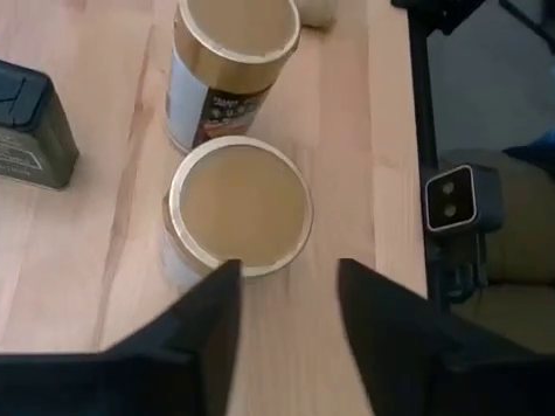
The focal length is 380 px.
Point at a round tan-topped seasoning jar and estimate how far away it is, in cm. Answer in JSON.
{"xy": [237, 202], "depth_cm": 15.0}
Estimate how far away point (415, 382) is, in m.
0.063
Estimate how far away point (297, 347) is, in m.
0.253
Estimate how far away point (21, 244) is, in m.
0.226
